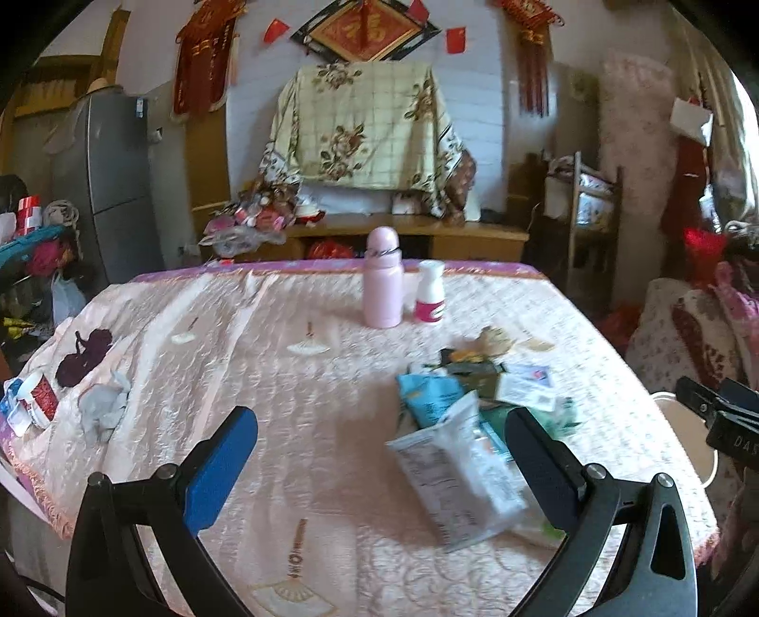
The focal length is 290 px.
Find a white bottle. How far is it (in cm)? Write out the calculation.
Position in the image: (430, 294)
Endpoints: (428, 323), (433, 261)
Size in pixels = √((433 − 428)² + (323 − 261)²) = 62 px
Physical size ≈ 10.7 cm
Depth = focal length × physical size / size in pixels = 290 × 10.7 / 62 = 50.0 cm
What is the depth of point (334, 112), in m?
1.258
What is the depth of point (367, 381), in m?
0.389
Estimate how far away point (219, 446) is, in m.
0.077
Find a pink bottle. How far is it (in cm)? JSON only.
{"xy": [383, 284], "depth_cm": 46.1}
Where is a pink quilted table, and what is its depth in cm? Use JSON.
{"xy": [294, 407], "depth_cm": 34.5}
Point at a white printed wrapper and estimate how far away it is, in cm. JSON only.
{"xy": [455, 480], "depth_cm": 19.0}
